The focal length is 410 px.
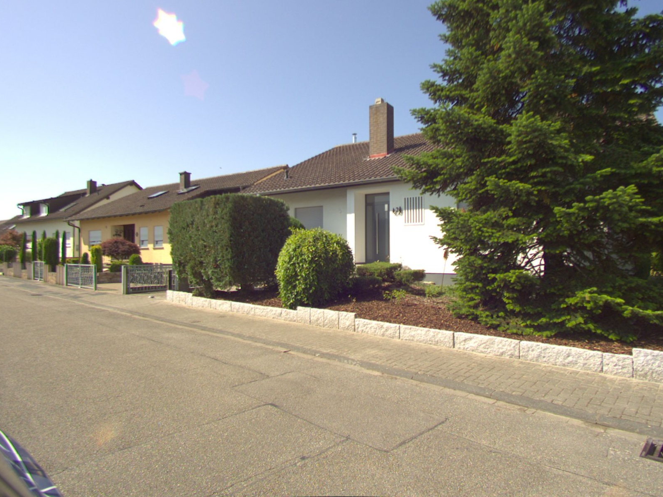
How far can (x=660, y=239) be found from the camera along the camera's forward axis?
20.0 ft

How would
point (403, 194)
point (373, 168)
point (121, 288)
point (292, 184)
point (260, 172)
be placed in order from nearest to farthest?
point (403, 194), point (373, 168), point (292, 184), point (121, 288), point (260, 172)

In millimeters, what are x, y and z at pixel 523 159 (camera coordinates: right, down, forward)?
(2761, -1244, 5860)

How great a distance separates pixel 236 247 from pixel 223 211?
37.0 inches

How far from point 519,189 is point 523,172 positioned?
1.83ft

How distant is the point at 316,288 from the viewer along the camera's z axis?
30.7ft

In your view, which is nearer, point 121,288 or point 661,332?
point 661,332

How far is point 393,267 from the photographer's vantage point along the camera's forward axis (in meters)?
11.1

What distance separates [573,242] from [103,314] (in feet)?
35.9

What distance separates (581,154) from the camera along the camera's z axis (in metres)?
5.97

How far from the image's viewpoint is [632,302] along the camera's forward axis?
5652 millimetres

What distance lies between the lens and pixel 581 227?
5.61m

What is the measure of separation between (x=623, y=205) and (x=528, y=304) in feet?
6.45

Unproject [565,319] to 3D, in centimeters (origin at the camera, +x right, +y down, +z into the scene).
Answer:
(342, 101, 597)

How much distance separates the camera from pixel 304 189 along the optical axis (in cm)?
1492

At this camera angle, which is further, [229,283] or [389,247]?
[389,247]

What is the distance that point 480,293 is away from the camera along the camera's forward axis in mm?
6912

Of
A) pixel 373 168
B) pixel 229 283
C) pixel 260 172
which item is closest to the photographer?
pixel 229 283

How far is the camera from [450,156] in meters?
7.11

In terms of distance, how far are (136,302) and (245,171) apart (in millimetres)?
17668

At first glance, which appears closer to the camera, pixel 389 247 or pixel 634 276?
pixel 634 276

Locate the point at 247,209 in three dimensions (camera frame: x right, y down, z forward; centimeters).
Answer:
(-222, -100, 1104)

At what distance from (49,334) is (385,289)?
729cm
